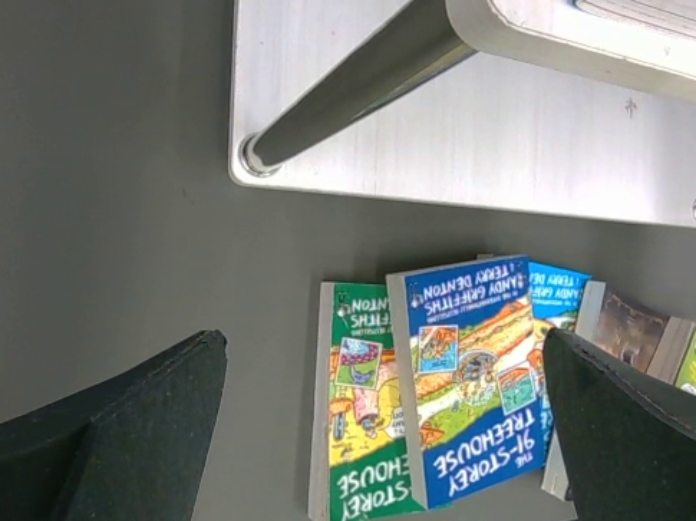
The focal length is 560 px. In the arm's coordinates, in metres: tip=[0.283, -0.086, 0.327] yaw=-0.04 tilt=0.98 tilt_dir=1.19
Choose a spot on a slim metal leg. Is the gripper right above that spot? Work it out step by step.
Slim metal leg: at (418, 43)
Going straight down, the gripper lands at: (206, 308)
Gap right in the image ~ 0.018 m
Gap up in the image ~ 0.090 m
Image right, in the arm's axes = (cos(yaw), sin(yaw)) = (cos(-0.04), sin(-0.04)) = (0.999, -0.040)
Image up, in the arm's axes = (-sin(yaw), cos(yaw)) = (0.040, 0.999)
Move = gap right * image right + gap up * image up = 0.018 * (0.999, -0.040) + 0.090 * (0.040, 0.999) = (0.022, 0.089) m
Target = tip + move = (0.283, -0.086) + (0.022, 0.089) = (0.305, 0.003) m
Length of the move = sqrt(0.022**2 + 0.089**2) = 0.092 m
Lined up (within 0.02 m)? 0.092 >= 0.02, so no
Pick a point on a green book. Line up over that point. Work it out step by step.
Green book: at (360, 470)
Going straight down, the gripper lands at: (206, 308)
Gap right in the image ~ 0.122 m
Gap up in the image ~ -0.135 m
Image right, in the arm's axes = (cos(yaw), sin(yaw)) = (cos(-0.04), sin(-0.04)) = (0.999, -0.040)
Image up, in the arm's axes = (-sin(yaw), cos(yaw)) = (0.040, 0.999)
Move = gap right * image right + gap up * image up = 0.122 * (0.999, -0.040) + (-0.135) * (0.040, 0.999) = (0.116, -0.140) m
Target = tip + move = (0.283, -0.086) + (0.116, -0.140) = (0.399, -0.226) m
Length of the move = sqrt(0.116**2 + (-0.140)**2) = 0.182 m
Already lined up (within 0.02 m)? 0.182 >= 0.02, so no
